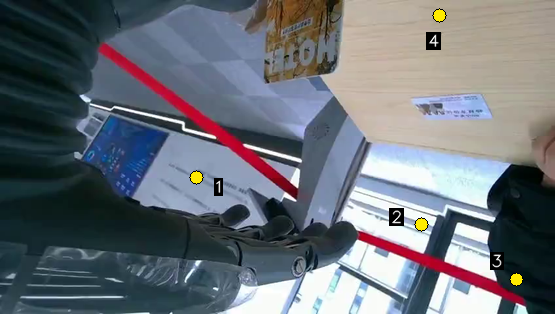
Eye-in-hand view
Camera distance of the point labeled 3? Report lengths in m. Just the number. 0.51
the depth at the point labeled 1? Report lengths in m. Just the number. 4.50
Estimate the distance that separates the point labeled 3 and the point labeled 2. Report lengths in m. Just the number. 3.43
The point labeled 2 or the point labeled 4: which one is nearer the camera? point labeled 4
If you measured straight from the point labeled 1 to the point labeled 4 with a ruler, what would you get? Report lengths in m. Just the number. 4.50
